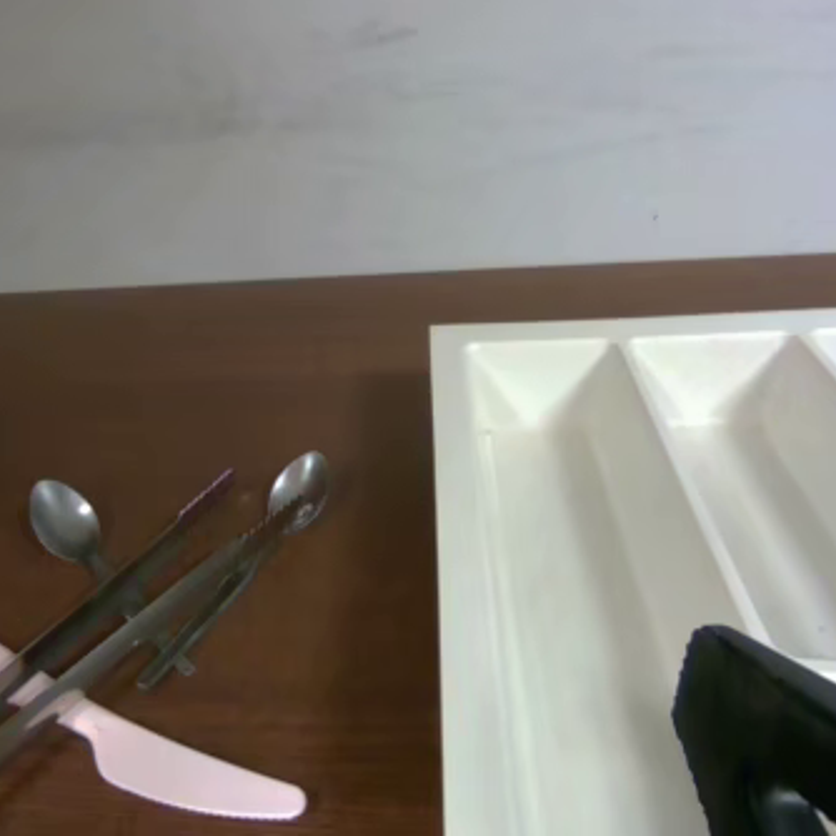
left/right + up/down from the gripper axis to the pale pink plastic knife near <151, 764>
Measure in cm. Shift 5.1cm to the left and 16.3cm down.
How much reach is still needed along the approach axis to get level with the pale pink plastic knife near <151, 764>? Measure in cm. Roughly 11.9cm.
